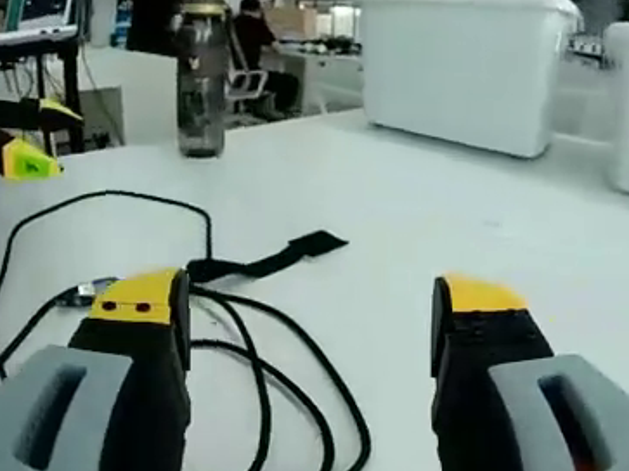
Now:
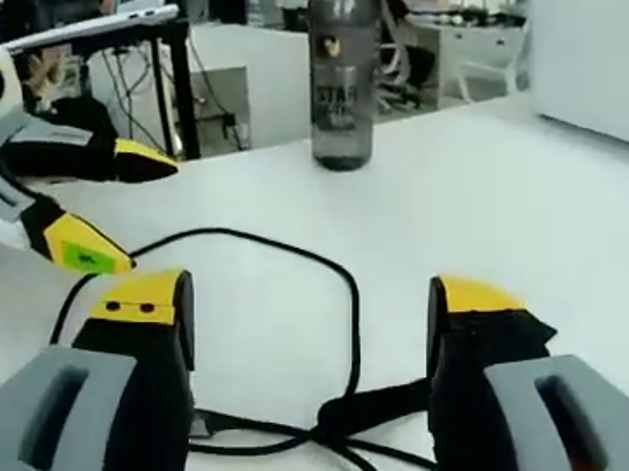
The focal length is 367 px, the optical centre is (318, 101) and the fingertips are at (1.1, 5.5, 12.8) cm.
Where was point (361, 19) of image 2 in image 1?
[214, 42]
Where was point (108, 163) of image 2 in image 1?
[35, 117]
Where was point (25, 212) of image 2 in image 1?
out of view
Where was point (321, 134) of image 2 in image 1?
[185, 133]
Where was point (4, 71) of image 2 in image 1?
out of view
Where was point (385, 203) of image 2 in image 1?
[236, 184]
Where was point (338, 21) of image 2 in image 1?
[199, 44]
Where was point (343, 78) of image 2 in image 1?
[201, 87]
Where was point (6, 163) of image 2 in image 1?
out of view
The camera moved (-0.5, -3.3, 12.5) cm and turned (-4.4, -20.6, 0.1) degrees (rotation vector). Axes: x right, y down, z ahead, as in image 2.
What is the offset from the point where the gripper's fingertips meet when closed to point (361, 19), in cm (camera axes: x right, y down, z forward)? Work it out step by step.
In image 1: (214, 42)
Lens distortion: too large to triangulate
Depth by eye ≈ 35.7 cm
Right of the camera = (x − centre x) × depth ÷ focal length = (361 − 318) × 35.7 ÷ 367 = 4.2 cm
Down from the camera = (y − centre y) × depth ÷ focal length = (19 − 101) × 35.7 ÷ 367 = -8.0 cm
Offset = (right, down, depth) − fingertips = (4.2, -8.0, 35.7) − (1.1, 5.5, 12.8) = (3.1, -13.5, 22.9) cm
Between the fingers? no
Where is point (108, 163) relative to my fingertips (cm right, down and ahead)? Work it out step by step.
In image 1: (35, 117)
Lens distortion: too large to triangulate
Depth by eye ≈ 22.2 cm
Right of the camera ≈ -14.6 cm
Down from the camera ≈ 4.3 cm
Offset = (right, down, depth) − fingertips = (-14.6, 4.3, 22.2) − (1.1, 5.5, 12.8) = (-15.7, -1.2, 9.4) cm
Between the fingers? no
